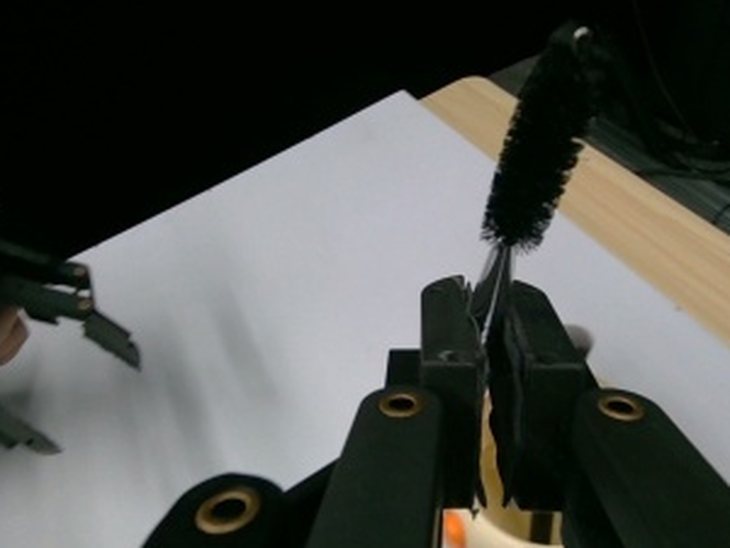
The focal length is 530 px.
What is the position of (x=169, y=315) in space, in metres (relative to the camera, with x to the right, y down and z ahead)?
(-0.171, 0.037, 0.488)

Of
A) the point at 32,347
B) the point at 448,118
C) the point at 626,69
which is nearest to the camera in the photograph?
the point at 32,347

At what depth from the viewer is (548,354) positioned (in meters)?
0.073

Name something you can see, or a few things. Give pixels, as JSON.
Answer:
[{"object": "black bristle brush", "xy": [536, 147]}]

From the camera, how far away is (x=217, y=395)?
422mm

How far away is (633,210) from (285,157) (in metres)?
0.364

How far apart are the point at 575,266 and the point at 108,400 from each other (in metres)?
0.389

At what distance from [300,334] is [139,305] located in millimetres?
167

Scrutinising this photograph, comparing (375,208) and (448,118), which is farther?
(448,118)

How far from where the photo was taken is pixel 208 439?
39.9 cm

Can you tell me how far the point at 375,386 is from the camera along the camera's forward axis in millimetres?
386

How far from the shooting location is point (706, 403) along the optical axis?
31.2cm

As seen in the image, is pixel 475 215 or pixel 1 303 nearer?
pixel 1 303

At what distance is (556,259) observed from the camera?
16.22 inches

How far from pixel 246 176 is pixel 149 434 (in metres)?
0.287

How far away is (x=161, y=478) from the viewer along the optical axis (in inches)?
15.32

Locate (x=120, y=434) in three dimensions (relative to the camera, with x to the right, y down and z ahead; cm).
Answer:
(-18.5, 12.3, 42.3)

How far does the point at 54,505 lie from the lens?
401 millimetres
